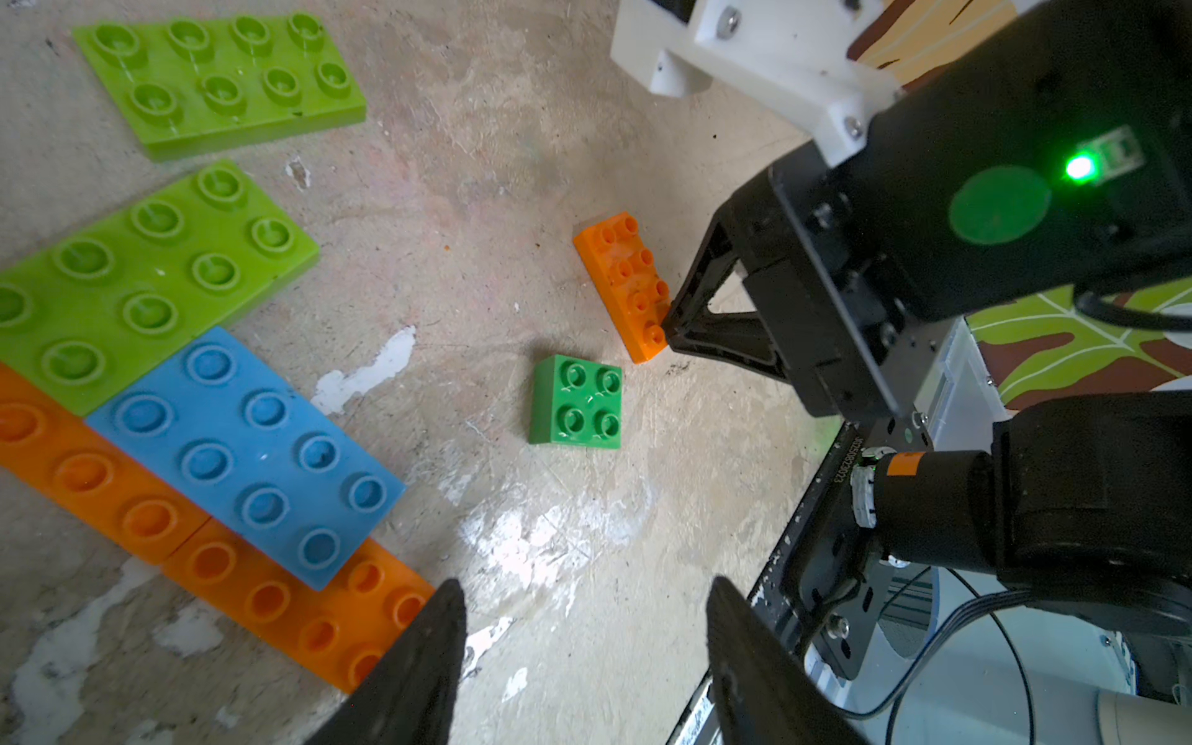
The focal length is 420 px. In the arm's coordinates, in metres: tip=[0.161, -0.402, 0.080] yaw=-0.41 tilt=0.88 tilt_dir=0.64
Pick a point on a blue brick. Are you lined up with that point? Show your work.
Blue brick: at (246, 450)
Going straight down, the gripper lands at: (490, 559)
Offset right in the image ≈ -0.074 m
Offset up in the image ≈ 0.032 m
Image right, in the arm's axes = (cos(yaw), sin(yaw)) = (cos(-0.41), sin(-0.41)) = (0.917, -0.399)
Image up, in the arm's axes = (-sin(yaw), cos(yaw)) = (0.399, 0.917)
Move = offset right * image right + offset up * image up = -0.074 * (0.917, -0.399) + 0.032 * (0.399, 0.917) = (-0.055, 0.059) m
New position = tip + move = (0.161, -0.402) + (-0.055, 0.059) = (0.106, -0.343) m
Distance to move = sqrt((-0.055)^2 + 0.059^2) = 0.081 m
Lined up (within 0.02 m)? 0.081 >= 0.02, so no
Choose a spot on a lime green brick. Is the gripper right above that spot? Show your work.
Lime green brick: at (141, 278)
Going straight down, the gripper lands at: (490, 559)
Offset right in the image ≈ -0.101 m
Offset up in the image ≈ 0.071 m
Image right, in the arm's axes = (cos(yaw), sin(yaw)) = (cos(-0.41), sin(-0.41)) = (0.917, -0.399)
Image up, in the arm's axes = (-sin(yaw), cos(yaw)) = (0.399, 0.917)
Move = offset right * image right + offset up * image up = -0.101 * (0.917, -0.399) + 0.071 * (0.399, 0.917) = (-0.064, 0.105) m
New position = tip + move = (0.161, -0.402) + (-0.064, 0.105) = (0.097, -0.297) m
Distance to move = sqrt((-0.064)^2 + 0.105^2) = 0.123 m
Lined up (within 0.02 m)? 0.123 >= 0.02, so no
